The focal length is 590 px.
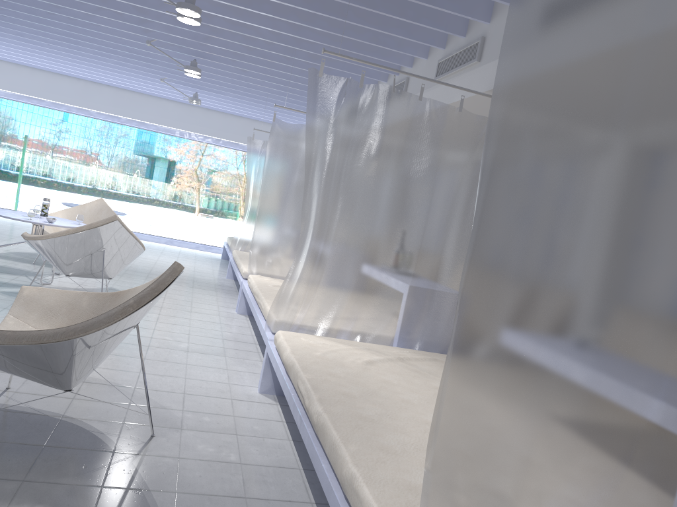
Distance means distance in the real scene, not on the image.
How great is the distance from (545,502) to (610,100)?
895mm

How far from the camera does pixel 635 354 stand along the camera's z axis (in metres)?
1.30

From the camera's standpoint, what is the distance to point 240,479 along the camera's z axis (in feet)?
7.47

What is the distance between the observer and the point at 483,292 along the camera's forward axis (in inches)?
48.4

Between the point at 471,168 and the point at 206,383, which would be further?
the point at 471,168

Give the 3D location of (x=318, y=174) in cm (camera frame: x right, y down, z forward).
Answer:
(-11, -45, 333)

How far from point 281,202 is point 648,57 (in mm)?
4435

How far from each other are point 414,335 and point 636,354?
7.66ft

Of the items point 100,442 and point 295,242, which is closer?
point 100,442

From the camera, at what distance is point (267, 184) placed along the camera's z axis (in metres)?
5.46

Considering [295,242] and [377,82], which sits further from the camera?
[377,82]

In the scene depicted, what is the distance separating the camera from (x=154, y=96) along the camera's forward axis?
9.86 meters

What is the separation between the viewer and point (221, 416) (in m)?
2.88

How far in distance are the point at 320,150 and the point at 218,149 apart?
9024 millimetres

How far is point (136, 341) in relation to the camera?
3.89 m

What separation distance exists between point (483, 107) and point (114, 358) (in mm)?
2871

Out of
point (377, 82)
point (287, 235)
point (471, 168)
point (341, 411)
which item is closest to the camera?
point (341, 411)

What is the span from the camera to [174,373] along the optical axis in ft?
11.1

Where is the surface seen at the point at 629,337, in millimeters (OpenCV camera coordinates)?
(643, 185, 1294)

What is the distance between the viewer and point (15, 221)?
9.21 m

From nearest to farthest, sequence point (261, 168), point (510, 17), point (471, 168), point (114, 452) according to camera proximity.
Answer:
point (510, 17), point (114, 452), point (471, 168), point (261, 168)

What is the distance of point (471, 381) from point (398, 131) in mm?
2385

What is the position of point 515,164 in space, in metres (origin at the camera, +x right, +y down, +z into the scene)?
(0.36, -0.18, 1.19)
